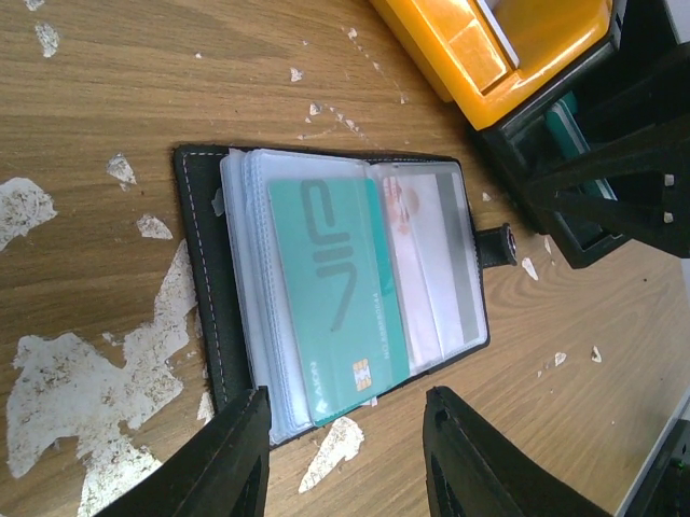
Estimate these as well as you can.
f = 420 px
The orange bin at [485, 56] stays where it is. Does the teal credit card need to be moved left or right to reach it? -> right
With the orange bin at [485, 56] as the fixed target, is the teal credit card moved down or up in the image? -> up
